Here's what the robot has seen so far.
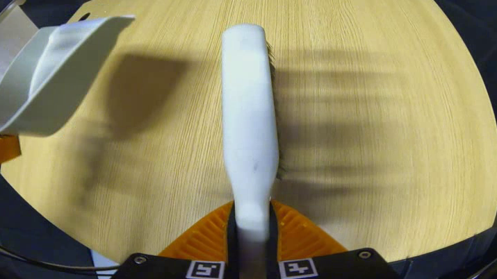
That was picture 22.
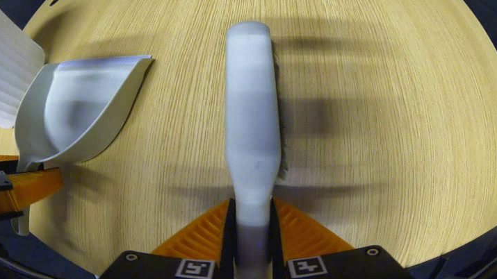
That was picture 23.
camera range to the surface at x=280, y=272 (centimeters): 8.2
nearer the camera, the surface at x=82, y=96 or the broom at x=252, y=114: broom at x=252, y=114
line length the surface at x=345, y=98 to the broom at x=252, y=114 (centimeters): 9.6
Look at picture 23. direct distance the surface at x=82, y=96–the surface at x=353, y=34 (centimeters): 30.9
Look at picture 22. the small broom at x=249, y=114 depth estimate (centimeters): 11.6
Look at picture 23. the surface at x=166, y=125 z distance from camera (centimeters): 18.5
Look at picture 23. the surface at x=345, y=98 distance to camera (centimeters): 17.3
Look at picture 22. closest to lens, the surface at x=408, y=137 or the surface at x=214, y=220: surface at x=214, y=220
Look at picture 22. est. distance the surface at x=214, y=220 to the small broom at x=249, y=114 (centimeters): 7.1
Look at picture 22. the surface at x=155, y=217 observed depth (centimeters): 21.5
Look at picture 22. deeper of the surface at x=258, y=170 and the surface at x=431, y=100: surface at x=431, y=100
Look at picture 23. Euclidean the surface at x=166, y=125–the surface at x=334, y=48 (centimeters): 17.3
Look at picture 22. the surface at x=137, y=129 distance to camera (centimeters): 24.8
